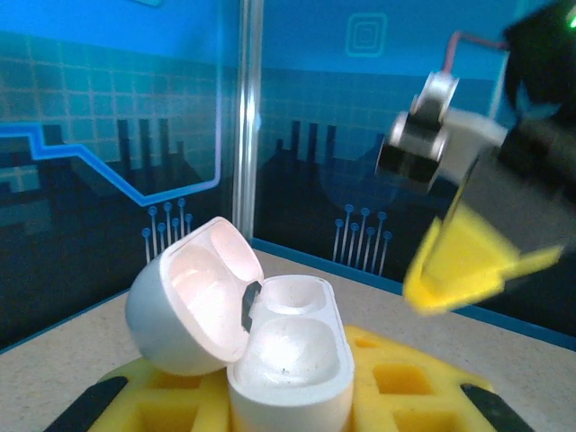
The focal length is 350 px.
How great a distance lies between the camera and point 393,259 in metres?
0.740

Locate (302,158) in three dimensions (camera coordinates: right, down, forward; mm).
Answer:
(34, -127, 789)

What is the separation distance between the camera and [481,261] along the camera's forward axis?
0.522 feet

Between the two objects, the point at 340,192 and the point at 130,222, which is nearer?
the point at 130,222

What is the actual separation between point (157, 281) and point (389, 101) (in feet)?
2.259

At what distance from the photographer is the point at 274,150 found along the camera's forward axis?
821 millimetres

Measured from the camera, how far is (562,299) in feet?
1.965

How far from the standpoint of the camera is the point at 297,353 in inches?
2.44

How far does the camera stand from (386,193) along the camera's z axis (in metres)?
0.713

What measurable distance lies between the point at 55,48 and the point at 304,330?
1.851 feet

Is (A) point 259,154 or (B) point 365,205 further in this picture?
(A) point 259,154

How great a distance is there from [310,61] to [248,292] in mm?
727

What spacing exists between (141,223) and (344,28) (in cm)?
53.7

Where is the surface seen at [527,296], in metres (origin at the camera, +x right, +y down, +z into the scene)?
(0.433, 0.146, 0.625)

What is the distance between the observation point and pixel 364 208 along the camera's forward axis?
743 mm

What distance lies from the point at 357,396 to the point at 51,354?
21.76 inches

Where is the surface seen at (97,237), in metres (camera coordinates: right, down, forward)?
(-0.317, 0.036, 0.580)

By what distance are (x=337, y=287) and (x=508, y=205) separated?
54.5 cm

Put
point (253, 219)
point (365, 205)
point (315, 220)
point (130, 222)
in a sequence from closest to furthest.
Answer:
point (130, 222) → point (365, 205) → point (315, 220) → point (253, 219)

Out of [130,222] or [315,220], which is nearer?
[130,222]

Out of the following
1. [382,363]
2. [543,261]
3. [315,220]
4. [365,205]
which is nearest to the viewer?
[382,363]

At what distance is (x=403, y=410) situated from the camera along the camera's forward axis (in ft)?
0.179

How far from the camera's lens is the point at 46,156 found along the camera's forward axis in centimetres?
48.4
